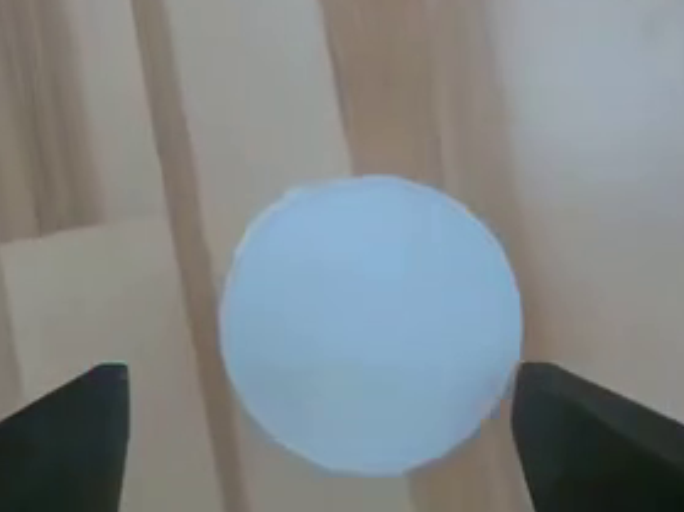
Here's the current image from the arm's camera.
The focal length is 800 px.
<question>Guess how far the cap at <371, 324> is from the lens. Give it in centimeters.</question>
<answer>The cap at <371, 324> sits about 12.1cm away.</answer>
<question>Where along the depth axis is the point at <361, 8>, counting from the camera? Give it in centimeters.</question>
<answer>It's 18.7cm away.</answer>
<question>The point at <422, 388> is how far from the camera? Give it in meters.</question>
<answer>Its depth is about 0.120m.</answer>
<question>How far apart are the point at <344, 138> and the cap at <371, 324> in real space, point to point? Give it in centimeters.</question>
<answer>Roughly 7.6cm.</answer>
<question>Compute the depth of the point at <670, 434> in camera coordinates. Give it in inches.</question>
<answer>3.4in, roughly.</answer>
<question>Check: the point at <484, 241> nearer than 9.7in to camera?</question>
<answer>yep</answer>
